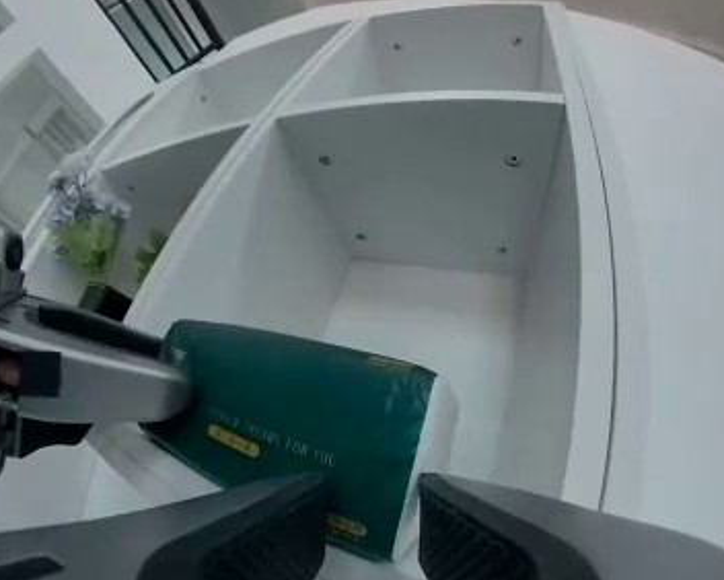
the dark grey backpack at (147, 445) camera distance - not in this picture
shelf pixel - (437, 214)
estimated depth of point (455, 142) - 0.253 metres
point (519, 66) to point (260, 515) dist - 0.598 metres
